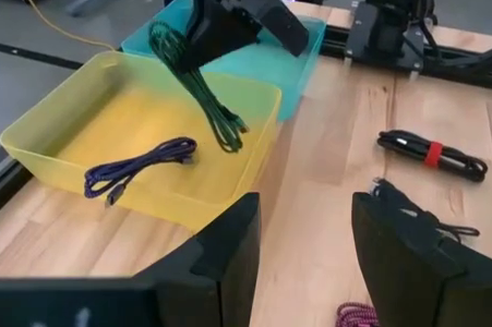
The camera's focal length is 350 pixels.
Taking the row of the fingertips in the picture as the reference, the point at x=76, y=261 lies below it.
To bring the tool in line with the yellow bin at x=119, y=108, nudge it left.
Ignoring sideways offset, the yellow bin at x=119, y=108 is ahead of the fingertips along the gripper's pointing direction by 14.9 in.
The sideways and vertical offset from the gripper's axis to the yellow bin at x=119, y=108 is 9.0 in left and 2.2 in down.
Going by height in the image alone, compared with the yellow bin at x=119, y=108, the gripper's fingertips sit lower.
